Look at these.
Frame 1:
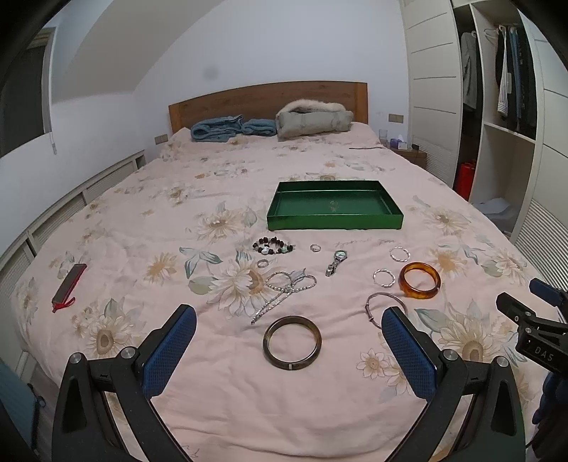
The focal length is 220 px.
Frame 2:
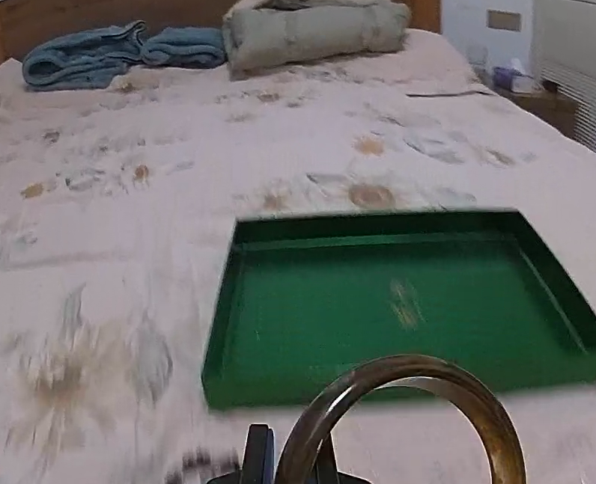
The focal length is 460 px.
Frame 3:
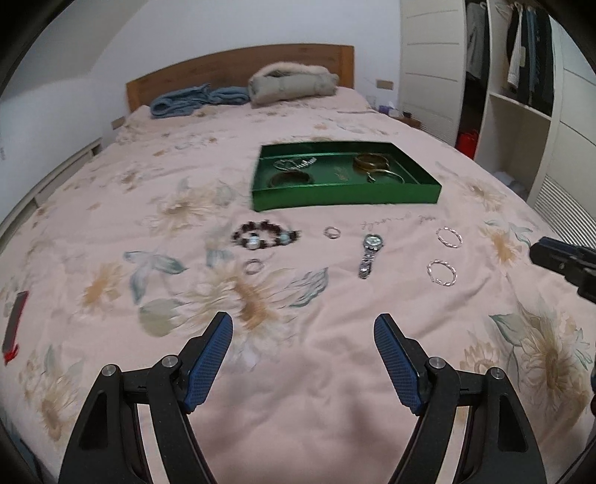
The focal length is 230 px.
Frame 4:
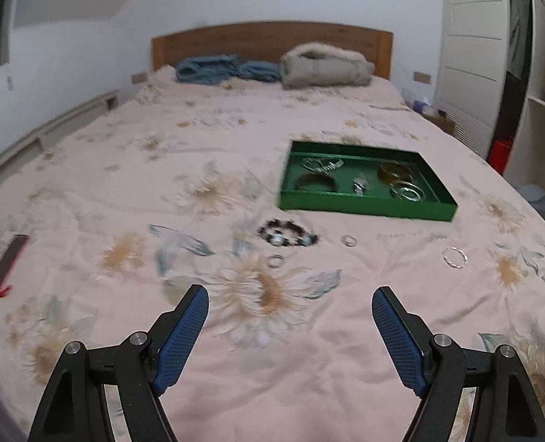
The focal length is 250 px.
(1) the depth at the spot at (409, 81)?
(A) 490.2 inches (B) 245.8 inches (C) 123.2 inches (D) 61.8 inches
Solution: (D)
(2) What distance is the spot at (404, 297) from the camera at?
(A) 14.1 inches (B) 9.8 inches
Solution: (B)
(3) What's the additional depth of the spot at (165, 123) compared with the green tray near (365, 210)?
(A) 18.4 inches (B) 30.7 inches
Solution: (A)
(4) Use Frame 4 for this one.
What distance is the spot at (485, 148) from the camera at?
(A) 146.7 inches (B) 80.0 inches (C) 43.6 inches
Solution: (C)
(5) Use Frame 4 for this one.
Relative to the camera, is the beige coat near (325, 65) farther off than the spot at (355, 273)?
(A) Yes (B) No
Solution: (A)
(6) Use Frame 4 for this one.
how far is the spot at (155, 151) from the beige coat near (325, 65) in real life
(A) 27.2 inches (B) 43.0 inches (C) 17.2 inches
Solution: (B)
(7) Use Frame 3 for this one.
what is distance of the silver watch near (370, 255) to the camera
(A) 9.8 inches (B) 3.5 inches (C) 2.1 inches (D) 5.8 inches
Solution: (A)
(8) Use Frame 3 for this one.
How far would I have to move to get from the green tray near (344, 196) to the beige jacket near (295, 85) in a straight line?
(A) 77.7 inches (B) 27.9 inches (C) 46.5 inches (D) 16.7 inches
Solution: (C)
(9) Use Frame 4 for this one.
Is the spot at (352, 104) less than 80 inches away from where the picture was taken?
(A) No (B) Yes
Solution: (B)
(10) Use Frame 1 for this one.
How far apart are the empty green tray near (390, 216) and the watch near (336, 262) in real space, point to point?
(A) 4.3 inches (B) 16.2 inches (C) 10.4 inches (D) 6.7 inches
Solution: (D)
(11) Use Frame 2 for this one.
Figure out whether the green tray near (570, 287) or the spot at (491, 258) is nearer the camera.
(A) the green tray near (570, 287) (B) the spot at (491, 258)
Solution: (A)
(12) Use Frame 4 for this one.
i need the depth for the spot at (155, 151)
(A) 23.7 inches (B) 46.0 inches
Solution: (A)
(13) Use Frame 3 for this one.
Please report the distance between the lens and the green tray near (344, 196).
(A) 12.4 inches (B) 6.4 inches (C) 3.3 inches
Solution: (A)
